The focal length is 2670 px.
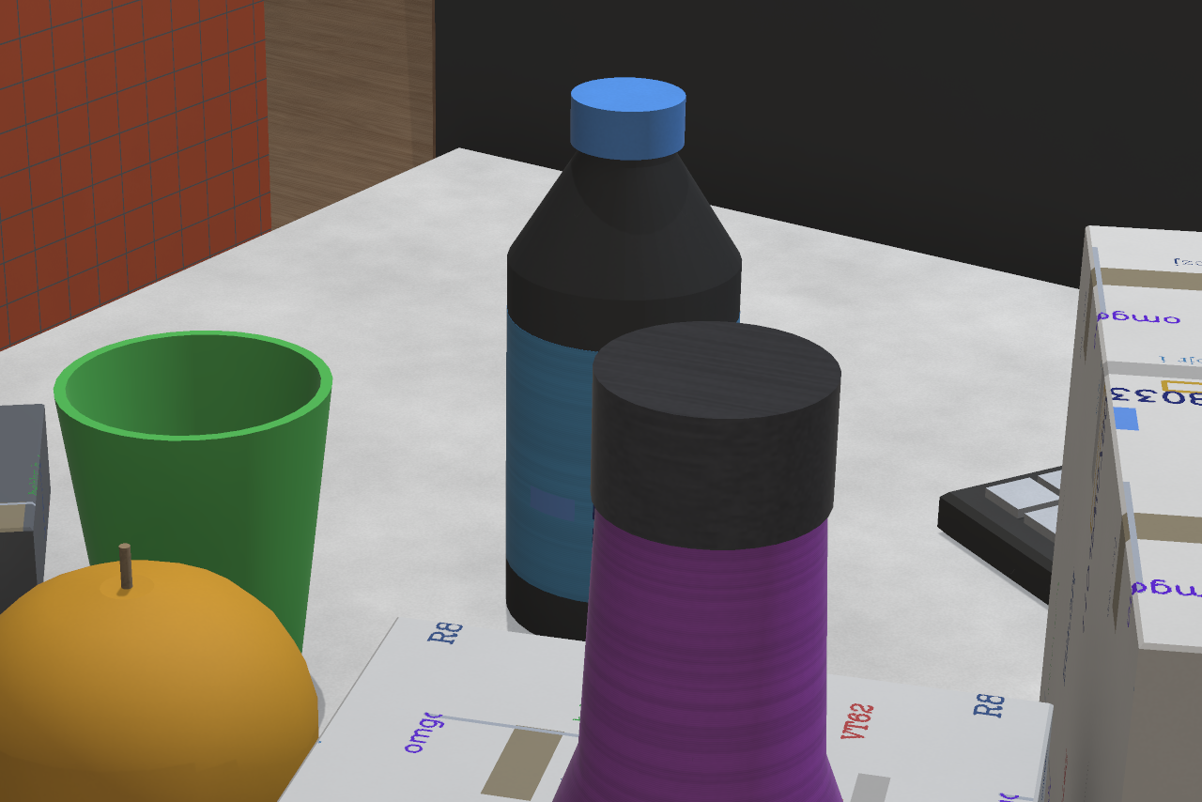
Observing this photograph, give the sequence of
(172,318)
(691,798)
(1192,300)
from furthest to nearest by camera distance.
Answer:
(172,318) > (1192,300) > (691,798)

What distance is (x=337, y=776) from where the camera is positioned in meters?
0.502

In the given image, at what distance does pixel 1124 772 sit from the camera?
45.0 centimetres

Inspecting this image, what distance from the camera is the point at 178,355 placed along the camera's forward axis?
711 mm

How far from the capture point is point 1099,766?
1.631ft

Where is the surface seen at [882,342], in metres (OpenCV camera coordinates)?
(0.098, -0.021, 0.935)

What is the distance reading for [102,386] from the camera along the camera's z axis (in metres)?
0.699

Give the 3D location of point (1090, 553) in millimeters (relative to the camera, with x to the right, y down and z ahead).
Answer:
(100, 31, 548)

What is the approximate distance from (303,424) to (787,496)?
0.363 meters

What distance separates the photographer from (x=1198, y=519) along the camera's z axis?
1.581 feet

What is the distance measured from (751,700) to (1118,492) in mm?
187

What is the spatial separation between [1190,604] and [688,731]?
6.11 inches

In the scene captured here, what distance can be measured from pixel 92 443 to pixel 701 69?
441mm

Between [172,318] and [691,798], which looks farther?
[172,318]

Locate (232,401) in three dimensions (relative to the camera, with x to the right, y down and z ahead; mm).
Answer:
(-99, 0, 715)

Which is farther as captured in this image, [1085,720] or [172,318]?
[172,318]

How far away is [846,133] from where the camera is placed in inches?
40.02

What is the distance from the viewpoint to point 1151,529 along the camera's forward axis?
1.569ft

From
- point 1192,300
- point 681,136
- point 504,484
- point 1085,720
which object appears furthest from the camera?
point 504,484

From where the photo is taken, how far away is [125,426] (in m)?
0.708

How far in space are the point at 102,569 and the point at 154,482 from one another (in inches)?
2.11

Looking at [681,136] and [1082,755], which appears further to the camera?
[681,136]
